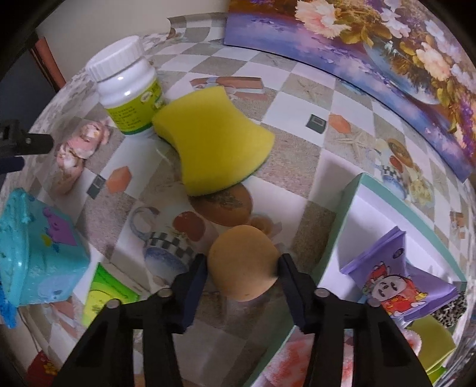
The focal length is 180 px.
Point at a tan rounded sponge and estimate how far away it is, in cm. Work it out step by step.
Pixel: (242, 261)
Edges: (215, 284), (271, 241)
Size in the image = √((271 − 215)² + (284 − 241)²) = 71 px
True size ≈ 4.7 cm
Distance from the camera = focal length × true size ÷ size in the image = 180 × 4.7 ÷ 71 = 11.9 cm
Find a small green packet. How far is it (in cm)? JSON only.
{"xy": [106, 288], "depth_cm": 9.8}
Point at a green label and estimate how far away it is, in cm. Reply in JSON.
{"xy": [133, 117], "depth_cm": 12.6}
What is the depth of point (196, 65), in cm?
20.6
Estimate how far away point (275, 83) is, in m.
0.190
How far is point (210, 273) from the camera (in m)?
0.115
